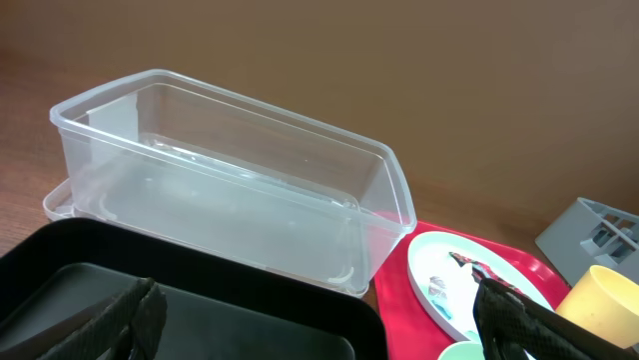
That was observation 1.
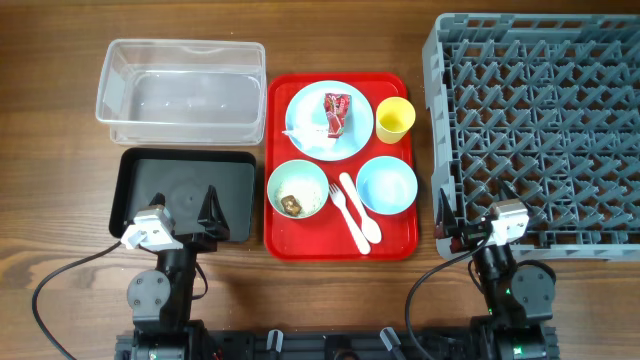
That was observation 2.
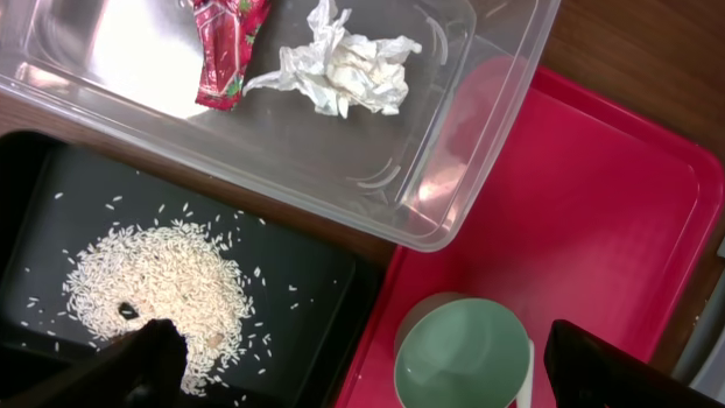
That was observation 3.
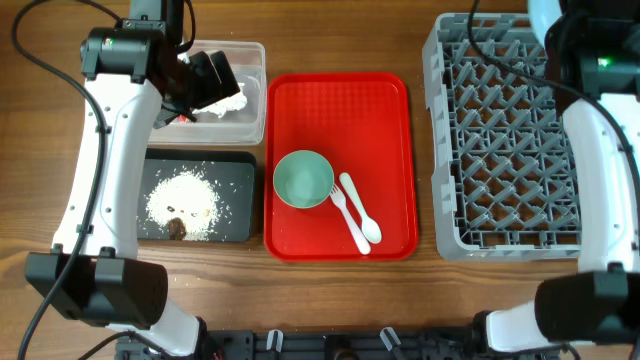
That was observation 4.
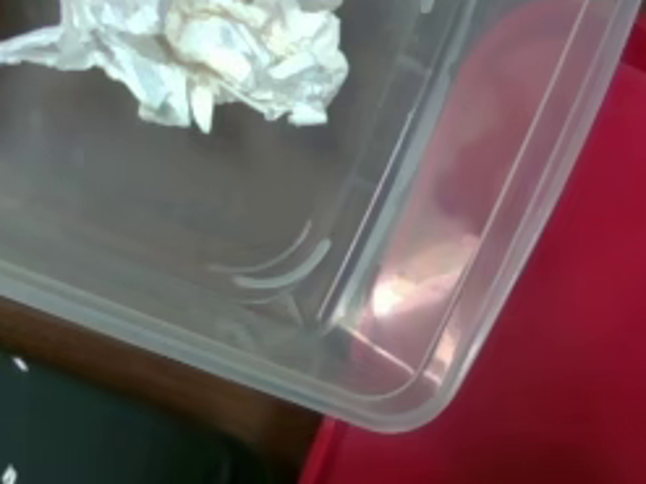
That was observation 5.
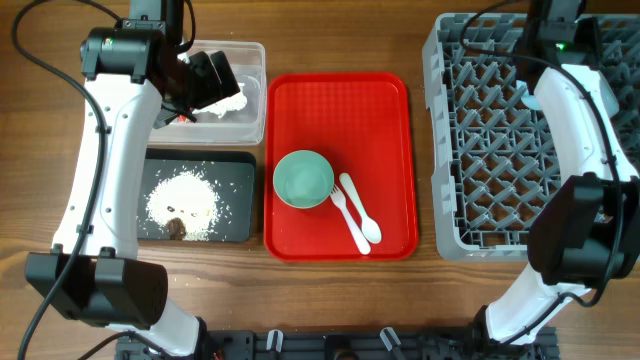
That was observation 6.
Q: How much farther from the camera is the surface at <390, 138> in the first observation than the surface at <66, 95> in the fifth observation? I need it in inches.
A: 12.6 in
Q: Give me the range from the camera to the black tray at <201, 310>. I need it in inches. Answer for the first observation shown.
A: 10.2 in
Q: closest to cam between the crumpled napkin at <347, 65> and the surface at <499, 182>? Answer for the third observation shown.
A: the crumpled napkin at <347, 65>
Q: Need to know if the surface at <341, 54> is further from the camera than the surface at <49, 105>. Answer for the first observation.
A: yes
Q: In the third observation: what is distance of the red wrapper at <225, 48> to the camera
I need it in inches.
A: 10.6 in
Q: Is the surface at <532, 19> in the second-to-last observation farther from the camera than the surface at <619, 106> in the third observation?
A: no
